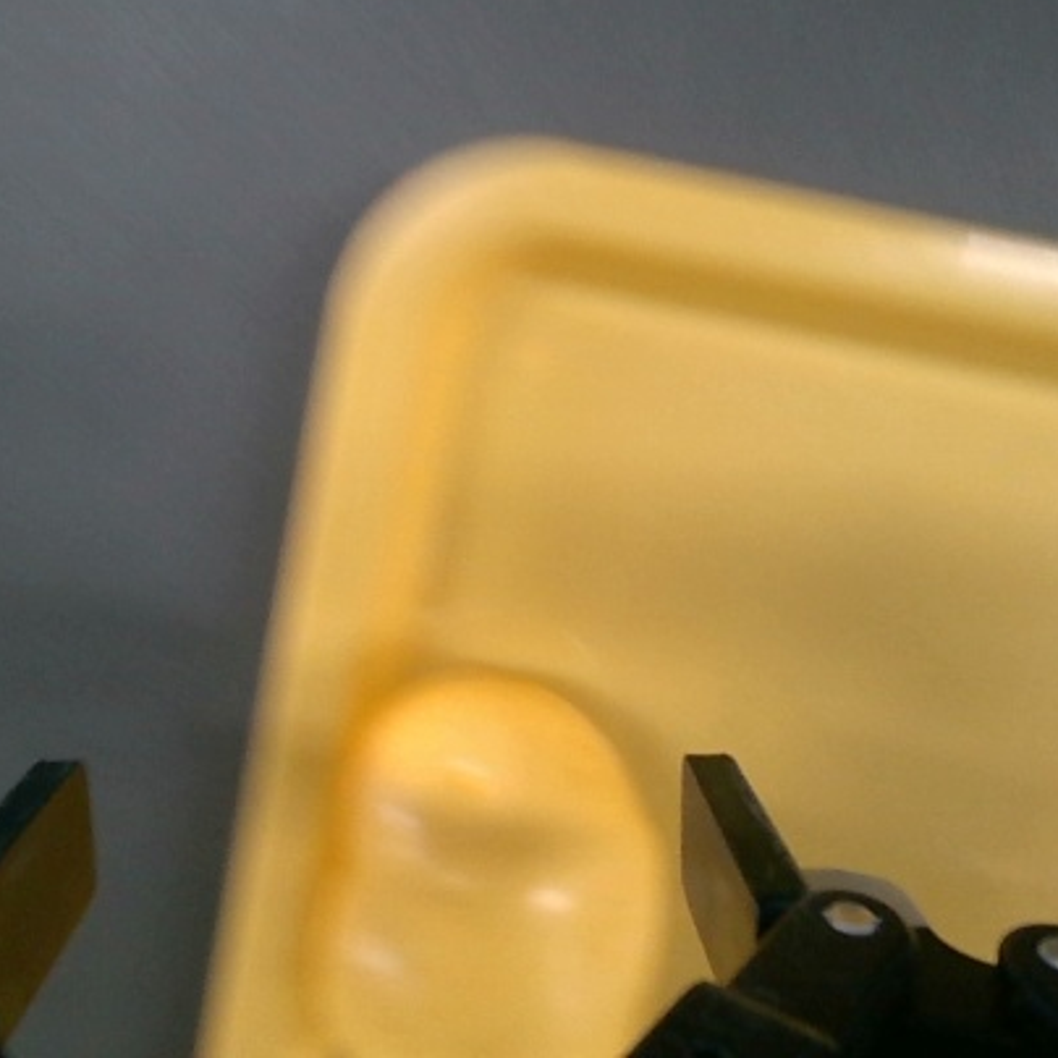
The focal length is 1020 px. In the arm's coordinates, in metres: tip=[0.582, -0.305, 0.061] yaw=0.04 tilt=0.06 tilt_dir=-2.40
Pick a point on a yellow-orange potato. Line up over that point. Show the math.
Yellow-orange potato: pixel (472, 860)
Spot straight below the gripper: (411, 725)
Error right in the picture ≈ 0.012 m
Error up in the picture ≈ -0.025 m
Picture right, in the arm's axes = (cos(yaw), sin(yaw)) = (cos(0.04), sin(0.04)) = (0.999, 0.040)
Picture up, in the arm's axes = (-sin(yaw), cos(yaw)) = (-0.040, 0.999)
Move = error right · picture right + error up · picture up = 0.012 · (0.999, 0.040) + (-0.025) · (-0.040, 0.999) = (0.013, -0.024) m
New position = tip + move = (0.582, -0.305) + (0.013, -0.024) = (0.595, -0.329) m
Distance to move = √(0.013² + (-0.024)²) = 0.027 m
Lined up to begin with (within 0.02 m)? 0.027 ≥ 0.02, so no
